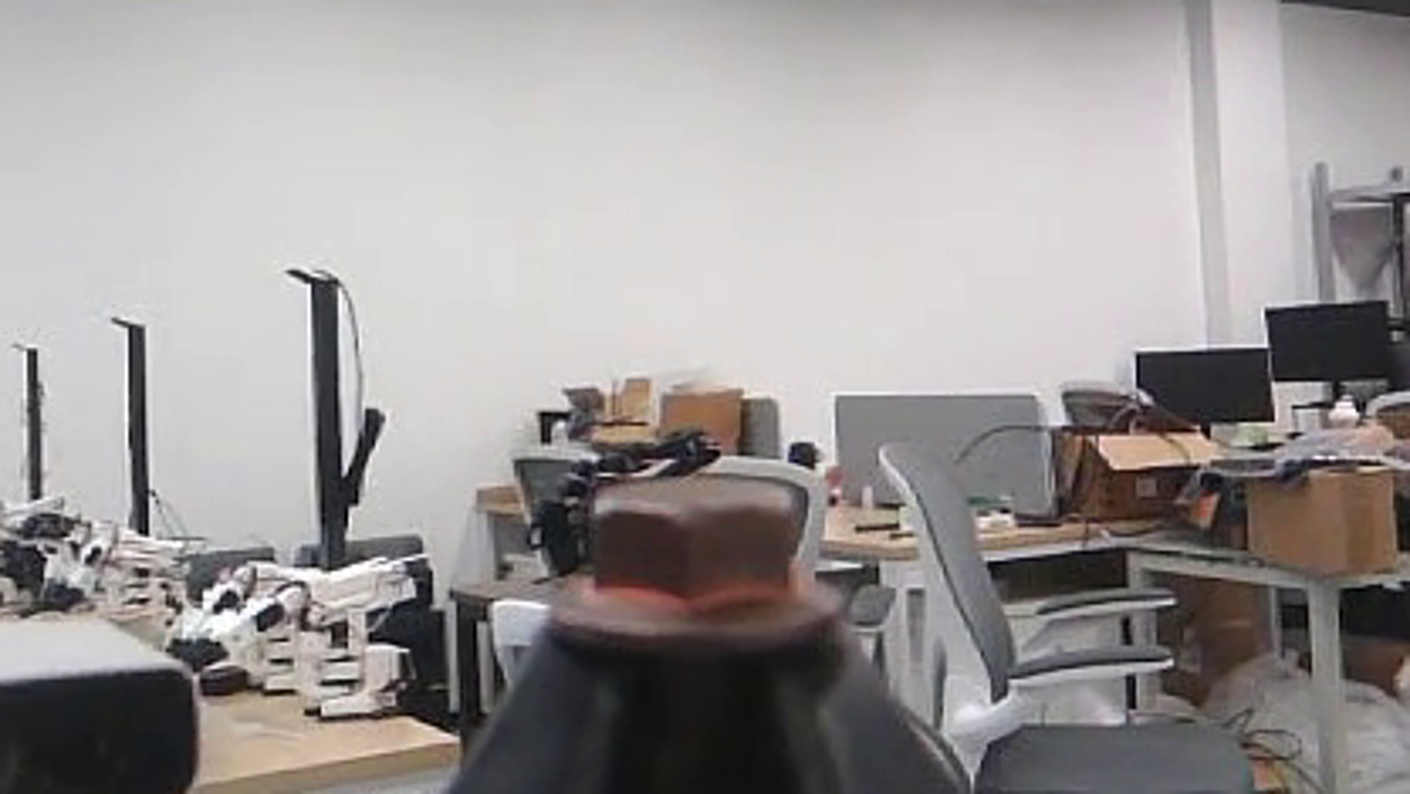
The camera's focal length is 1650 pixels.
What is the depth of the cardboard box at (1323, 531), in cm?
336.5
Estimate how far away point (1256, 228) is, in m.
6.759
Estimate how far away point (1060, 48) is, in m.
6.438
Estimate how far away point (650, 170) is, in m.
5.577
